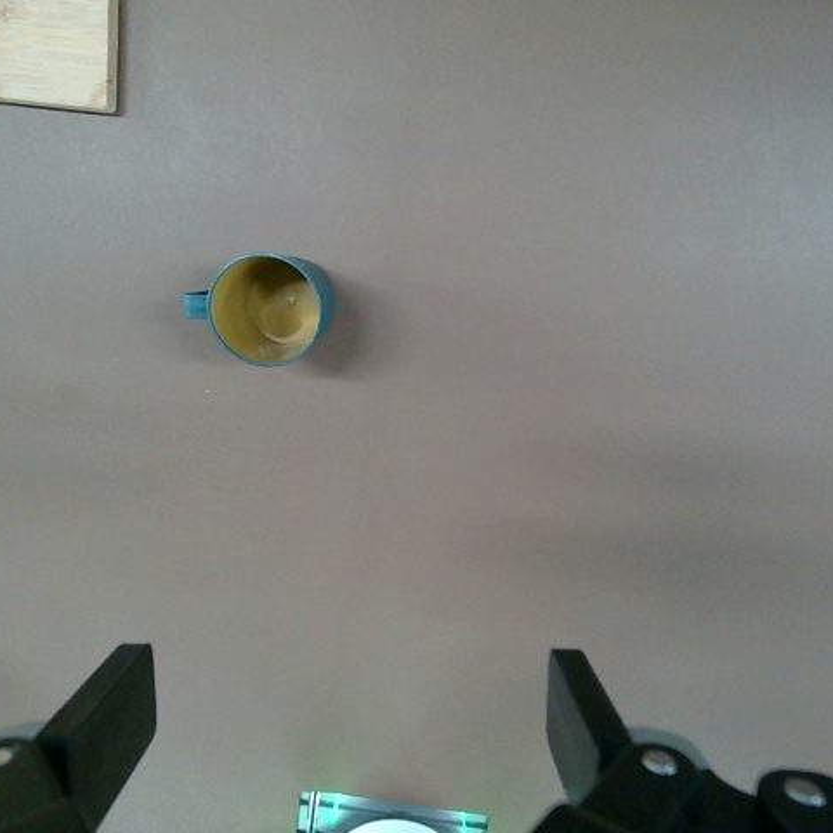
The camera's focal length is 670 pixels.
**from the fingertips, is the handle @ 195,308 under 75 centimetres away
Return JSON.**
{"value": true}

